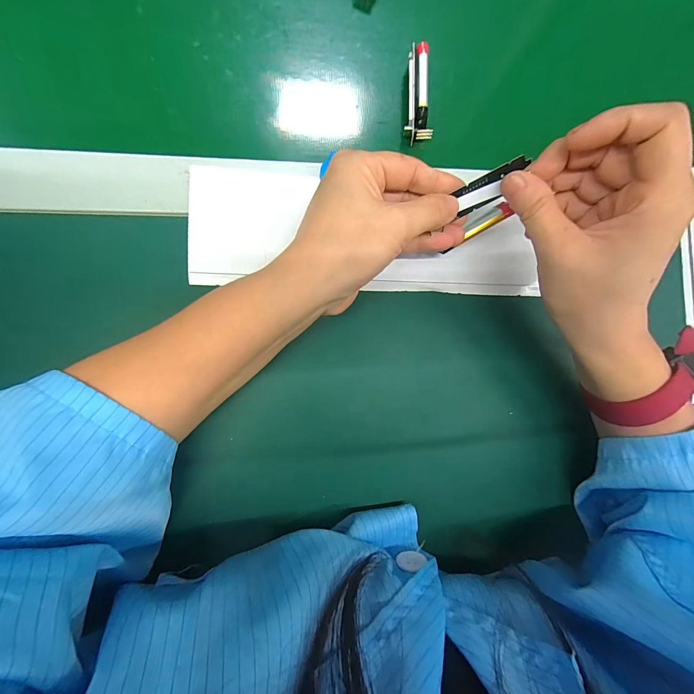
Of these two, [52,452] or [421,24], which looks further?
[421,24]

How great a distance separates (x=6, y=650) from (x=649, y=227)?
0.293m

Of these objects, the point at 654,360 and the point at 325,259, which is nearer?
the point at 325,259

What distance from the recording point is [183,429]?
0.186 metres

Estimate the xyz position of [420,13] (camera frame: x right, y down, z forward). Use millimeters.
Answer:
(157, -714, 720)

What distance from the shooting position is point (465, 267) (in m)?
0.253

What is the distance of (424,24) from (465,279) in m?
0.808

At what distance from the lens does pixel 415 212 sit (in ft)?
0.586

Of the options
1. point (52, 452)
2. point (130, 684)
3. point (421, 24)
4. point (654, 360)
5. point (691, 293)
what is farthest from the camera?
point (421, 24)

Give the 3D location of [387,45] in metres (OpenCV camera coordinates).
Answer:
(0.092, -0.690, 0.769)

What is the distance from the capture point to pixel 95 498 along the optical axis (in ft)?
0.473

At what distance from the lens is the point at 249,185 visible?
24.8 centimetres

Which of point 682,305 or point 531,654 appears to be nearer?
point 531,654

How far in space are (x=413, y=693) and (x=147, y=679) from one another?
10.4 centimetres

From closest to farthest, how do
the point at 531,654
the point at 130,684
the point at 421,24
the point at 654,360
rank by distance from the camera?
the point at 130,684, the point at 531,654, the point at 654,360, the point at 421,24

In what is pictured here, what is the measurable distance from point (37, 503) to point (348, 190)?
0.187 meters

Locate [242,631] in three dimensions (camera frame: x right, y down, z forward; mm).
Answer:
(-42, 113, 133)

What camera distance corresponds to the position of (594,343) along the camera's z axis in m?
0.191

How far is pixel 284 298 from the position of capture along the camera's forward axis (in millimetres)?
166

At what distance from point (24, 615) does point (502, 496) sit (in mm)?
269

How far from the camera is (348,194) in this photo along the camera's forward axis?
0.167 metres

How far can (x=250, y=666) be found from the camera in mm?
122

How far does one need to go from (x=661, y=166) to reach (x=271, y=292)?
0.185 metres
